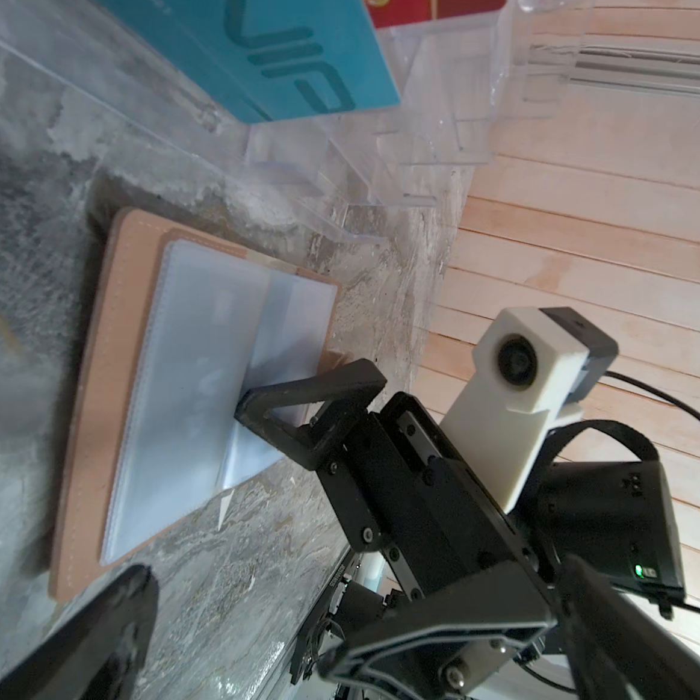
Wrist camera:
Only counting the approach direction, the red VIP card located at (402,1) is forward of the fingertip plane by 3 inches.
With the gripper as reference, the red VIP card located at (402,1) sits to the right.
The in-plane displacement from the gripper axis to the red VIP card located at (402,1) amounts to 1 inch to the right and 5 inches up.
